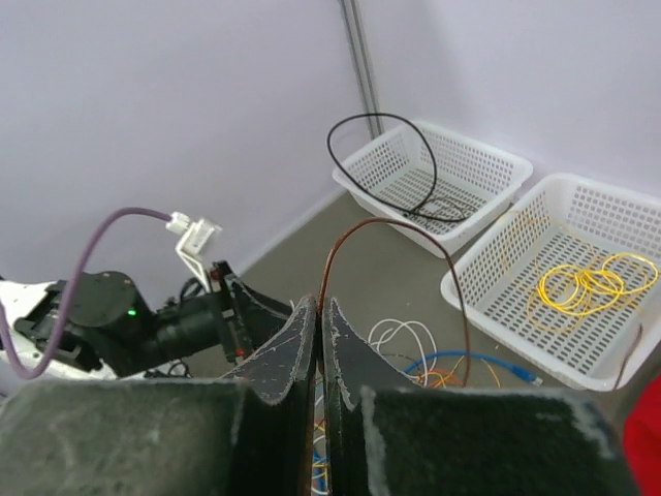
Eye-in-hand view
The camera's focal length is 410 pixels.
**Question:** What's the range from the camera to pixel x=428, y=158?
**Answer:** 96.0 centimeters

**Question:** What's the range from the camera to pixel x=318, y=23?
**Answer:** 84.9 centimeters

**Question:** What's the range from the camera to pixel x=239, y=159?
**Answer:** 87.3 centimeters

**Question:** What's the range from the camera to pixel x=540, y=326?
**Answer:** 64.1 centimeters

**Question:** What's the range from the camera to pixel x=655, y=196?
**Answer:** 64.5 centimeters

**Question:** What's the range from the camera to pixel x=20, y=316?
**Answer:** 40.7 centimeters

